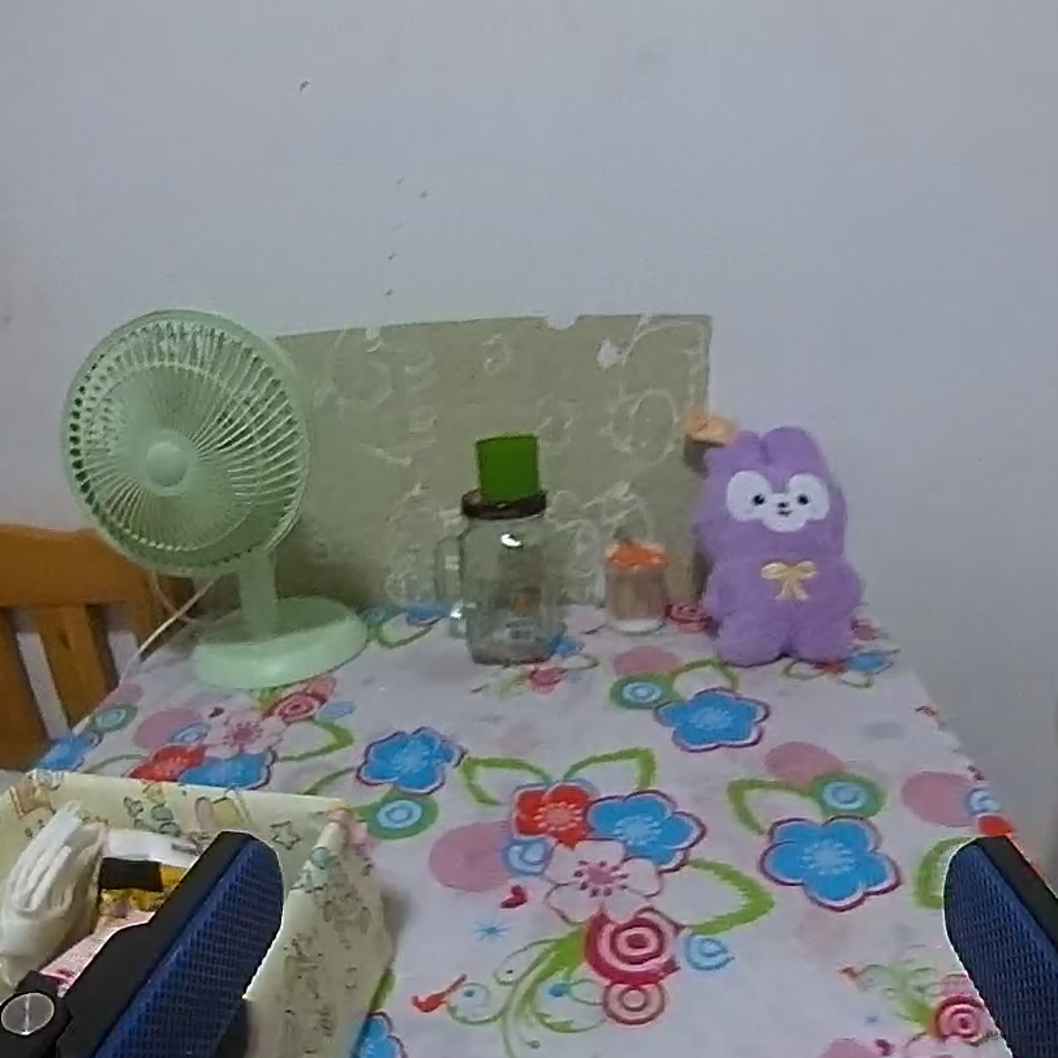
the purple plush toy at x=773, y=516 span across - 11.9 centimetres
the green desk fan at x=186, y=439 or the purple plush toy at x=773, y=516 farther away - the purple plush toy
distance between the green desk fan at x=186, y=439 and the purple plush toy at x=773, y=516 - 47.0 centimetres
